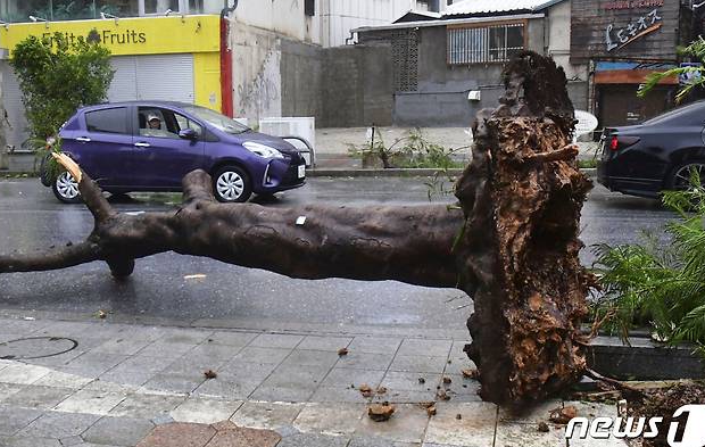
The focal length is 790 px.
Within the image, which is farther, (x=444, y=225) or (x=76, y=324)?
(x=76, y=324)

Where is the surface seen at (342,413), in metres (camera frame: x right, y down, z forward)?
(-0.05, 0.96, 4.02)

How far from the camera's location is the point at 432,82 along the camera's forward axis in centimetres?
2988

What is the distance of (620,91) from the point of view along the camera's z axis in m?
25.5

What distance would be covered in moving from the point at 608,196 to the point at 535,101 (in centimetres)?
954

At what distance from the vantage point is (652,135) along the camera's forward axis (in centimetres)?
1105

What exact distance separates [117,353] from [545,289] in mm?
2792

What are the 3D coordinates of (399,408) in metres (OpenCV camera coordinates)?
(0.24, 0.95, 4.06)

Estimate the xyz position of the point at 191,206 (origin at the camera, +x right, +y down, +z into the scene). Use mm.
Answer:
(-1133, -120, 5585)

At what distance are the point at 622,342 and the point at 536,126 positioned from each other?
134cm

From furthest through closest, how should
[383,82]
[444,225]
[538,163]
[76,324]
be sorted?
1. [383,82]
2. [76,324]
3. [444,225]
4. [538,163]

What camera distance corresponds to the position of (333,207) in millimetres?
4956

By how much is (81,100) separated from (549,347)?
17.8m

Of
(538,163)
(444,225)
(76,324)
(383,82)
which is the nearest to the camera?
(538,163)

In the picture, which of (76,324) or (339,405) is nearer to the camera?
(339,405)

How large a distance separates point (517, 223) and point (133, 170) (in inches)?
394

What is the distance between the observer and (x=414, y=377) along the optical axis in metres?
4.59

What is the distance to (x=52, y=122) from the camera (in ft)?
64.3

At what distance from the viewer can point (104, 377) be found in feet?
15.3

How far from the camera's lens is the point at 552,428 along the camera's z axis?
369 cm

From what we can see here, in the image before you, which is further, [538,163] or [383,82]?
[383,82]

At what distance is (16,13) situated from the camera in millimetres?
25400

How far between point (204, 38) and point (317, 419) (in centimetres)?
2113
